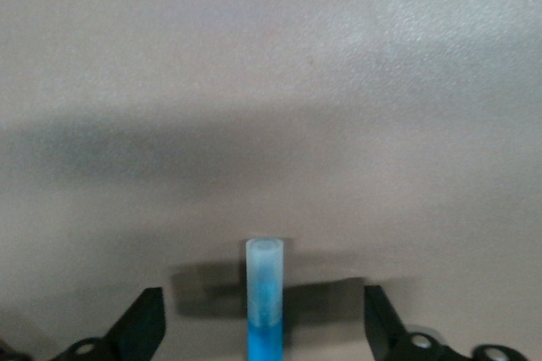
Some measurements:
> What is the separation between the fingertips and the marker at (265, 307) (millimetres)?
roughly 19 mm
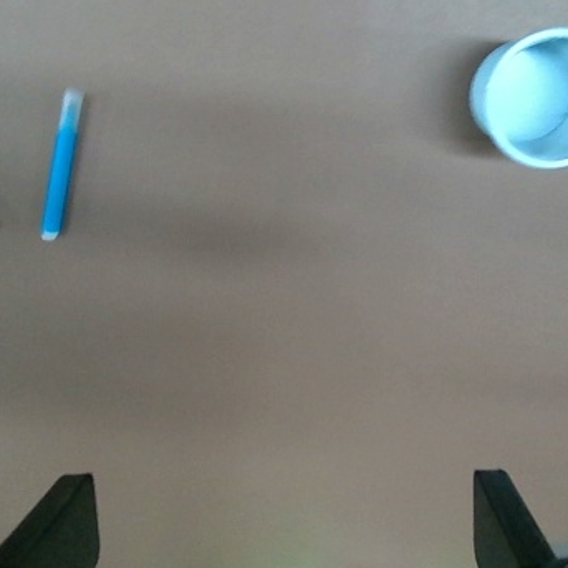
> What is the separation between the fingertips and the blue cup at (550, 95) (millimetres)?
roughly 428 mm
